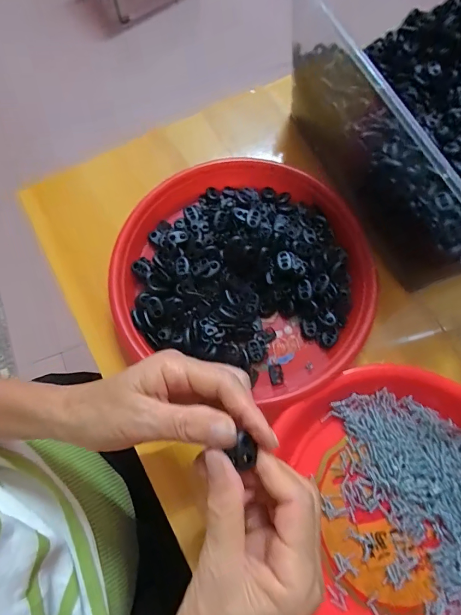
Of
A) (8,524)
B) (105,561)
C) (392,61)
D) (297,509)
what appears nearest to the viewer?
(297,509)

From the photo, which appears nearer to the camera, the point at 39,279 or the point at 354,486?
the point at 354,486

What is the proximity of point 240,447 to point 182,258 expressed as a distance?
18.6cm

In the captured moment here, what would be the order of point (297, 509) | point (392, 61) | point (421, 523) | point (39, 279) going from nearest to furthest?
point (297, 509) < point (421, 523) < point (392, 61) < point (39, 279)

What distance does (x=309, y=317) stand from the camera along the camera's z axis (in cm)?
34.4

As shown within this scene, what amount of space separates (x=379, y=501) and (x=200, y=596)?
0.592ft

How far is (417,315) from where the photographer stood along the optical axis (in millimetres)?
455

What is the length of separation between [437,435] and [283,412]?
13.4cm

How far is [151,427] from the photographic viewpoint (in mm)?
215

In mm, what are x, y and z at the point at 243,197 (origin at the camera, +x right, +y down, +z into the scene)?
(13, -108, 365)

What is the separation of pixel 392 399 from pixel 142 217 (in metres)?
0.285

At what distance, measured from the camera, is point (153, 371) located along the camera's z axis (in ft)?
0.761

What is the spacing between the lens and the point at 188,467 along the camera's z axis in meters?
0.337

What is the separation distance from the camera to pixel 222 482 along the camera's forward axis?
19.9cm

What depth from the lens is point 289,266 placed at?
32.7cm

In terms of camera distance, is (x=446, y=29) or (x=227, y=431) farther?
(x=446, y=29)

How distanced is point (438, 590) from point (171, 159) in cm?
47.7

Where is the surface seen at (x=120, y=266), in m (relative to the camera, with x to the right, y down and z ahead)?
(-0.098, -0.036, 0.329)

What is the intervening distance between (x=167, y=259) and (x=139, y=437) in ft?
0.575

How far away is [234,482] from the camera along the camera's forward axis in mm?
201

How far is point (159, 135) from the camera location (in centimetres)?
41.1

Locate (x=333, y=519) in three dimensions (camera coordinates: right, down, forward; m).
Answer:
(0.084, 0.172, 0.302)
